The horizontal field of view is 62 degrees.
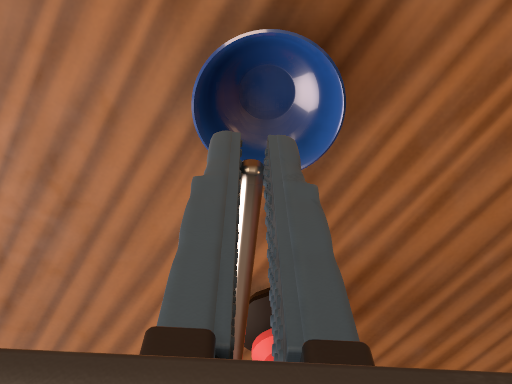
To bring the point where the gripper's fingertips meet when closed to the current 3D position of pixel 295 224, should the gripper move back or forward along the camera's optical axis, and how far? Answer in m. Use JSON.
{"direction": "back", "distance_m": 0.057}

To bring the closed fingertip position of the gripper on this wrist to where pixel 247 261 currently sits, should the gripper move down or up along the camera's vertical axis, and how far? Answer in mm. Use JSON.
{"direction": "down", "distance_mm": 45}

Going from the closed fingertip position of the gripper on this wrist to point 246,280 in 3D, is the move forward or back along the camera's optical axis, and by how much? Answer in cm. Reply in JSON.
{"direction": "forward", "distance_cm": 2.1}

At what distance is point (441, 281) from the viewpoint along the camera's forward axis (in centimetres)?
49.3

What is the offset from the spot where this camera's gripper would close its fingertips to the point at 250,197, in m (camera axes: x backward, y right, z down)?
(0.002, -0.001, 0.018)

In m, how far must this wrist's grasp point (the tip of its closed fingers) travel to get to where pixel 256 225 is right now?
0.03

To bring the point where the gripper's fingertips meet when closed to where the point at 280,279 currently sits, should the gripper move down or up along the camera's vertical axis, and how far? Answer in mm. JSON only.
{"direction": "down", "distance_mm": 35}

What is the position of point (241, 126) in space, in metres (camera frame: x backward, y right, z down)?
(-0.378, -0.013, -0.058)

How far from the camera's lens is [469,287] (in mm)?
498

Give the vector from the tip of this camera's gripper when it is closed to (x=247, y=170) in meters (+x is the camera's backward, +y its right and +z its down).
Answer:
(0.007, -0.002, 0.007)

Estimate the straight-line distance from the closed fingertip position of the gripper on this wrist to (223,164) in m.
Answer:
0.03

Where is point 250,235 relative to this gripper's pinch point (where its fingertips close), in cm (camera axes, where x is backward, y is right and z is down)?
(-0.8, -0.1, 3.3)

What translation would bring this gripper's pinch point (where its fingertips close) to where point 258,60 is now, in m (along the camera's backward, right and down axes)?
(-0.184, 0.003, -0.093)

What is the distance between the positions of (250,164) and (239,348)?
0.10 m

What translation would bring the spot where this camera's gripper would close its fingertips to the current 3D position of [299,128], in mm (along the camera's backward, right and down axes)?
(-209, 40, -41)

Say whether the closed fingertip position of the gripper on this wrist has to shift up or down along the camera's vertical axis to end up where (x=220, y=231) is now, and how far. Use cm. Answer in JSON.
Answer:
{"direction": "down", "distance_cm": 2.5}

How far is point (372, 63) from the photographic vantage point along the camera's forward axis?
36.4cm

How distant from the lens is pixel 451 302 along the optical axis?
51.0cm
